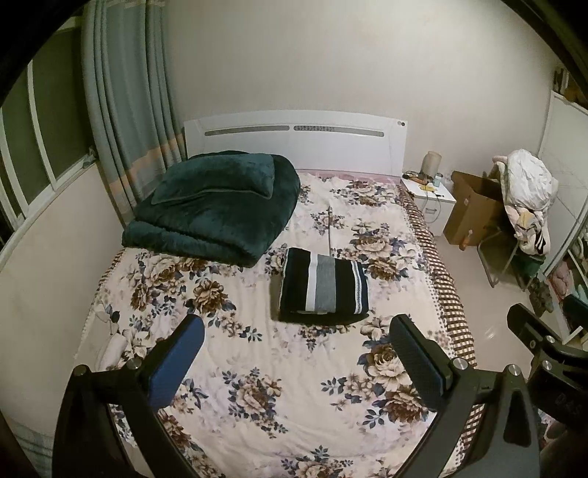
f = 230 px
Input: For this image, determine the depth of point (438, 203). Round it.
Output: 147 centimetres
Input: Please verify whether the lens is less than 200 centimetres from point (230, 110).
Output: Yes
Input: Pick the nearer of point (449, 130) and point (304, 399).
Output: Point (304, 399)
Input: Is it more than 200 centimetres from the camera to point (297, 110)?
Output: No
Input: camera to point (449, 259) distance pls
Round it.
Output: 160 centimetres
